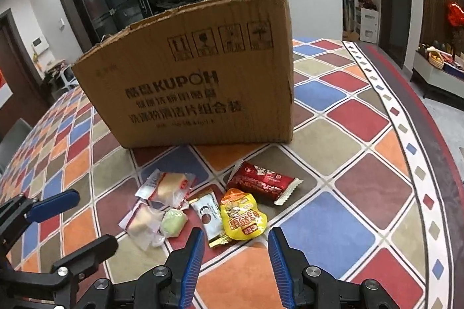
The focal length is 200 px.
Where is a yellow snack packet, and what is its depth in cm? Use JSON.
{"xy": [243, 222], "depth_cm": 15.6}
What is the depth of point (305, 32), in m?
0.98
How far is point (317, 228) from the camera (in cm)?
15.6
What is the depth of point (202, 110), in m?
0.19
